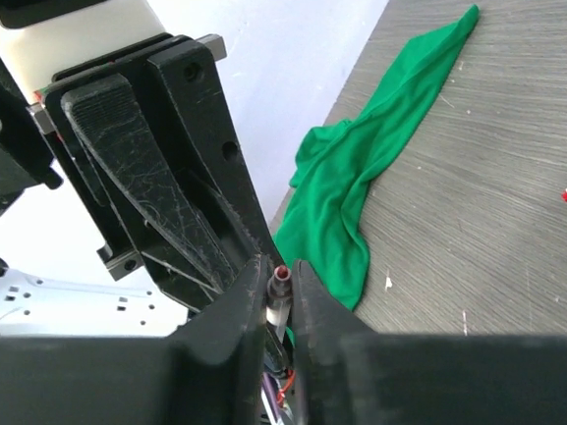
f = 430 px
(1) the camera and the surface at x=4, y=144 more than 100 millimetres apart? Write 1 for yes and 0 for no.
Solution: 1
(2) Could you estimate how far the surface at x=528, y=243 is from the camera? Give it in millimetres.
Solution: 315 millimetres
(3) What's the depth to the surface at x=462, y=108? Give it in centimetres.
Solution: 42.8 centimetres
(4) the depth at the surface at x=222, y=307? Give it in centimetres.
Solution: 9.8 centimetres
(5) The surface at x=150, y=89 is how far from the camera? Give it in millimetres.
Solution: 156 millimetres
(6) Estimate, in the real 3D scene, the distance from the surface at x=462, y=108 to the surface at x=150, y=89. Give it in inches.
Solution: 14.2 inches
